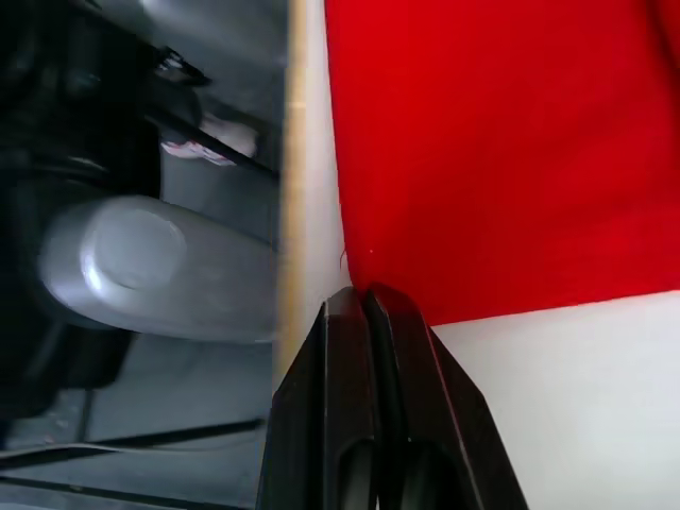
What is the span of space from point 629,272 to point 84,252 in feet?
0.90

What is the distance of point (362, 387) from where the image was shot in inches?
2.42

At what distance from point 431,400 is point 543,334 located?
0.05 meters

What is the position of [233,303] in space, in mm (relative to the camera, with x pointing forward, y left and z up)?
(330, 85, -41)

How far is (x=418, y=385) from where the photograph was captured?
0.203 feet

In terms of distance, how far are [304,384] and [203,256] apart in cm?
26.9

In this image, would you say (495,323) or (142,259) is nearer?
(495,323)

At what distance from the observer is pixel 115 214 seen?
0.27 meters

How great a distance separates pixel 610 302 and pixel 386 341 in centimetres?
6.2

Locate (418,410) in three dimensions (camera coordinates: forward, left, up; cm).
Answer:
(5.9, -1.1, -2.3)

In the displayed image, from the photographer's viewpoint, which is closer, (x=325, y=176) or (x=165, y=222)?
(x=325, y=176)

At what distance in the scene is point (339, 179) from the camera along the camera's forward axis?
0.344 feet

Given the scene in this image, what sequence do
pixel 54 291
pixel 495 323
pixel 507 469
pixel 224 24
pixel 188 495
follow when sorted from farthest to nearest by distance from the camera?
1. pixel 188 495
2. pixel 224 24
3. pixel 54 291
4. pixel 495 323
5. pixel 507 469

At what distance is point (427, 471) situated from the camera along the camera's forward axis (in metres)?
0.06

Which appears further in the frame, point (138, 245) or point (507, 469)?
point (138, 245)

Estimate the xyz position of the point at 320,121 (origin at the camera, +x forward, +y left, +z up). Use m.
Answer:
(0.107, 0.005, 0.033)

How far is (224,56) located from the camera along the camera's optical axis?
1.200 ft

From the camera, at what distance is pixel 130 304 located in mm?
269

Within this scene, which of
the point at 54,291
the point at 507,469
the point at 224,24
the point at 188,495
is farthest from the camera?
the point at 188,495

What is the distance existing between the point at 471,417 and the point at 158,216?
272 millimetres

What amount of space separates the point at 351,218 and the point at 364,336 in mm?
39

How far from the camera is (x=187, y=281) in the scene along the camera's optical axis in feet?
0.98

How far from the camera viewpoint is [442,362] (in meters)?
0.07
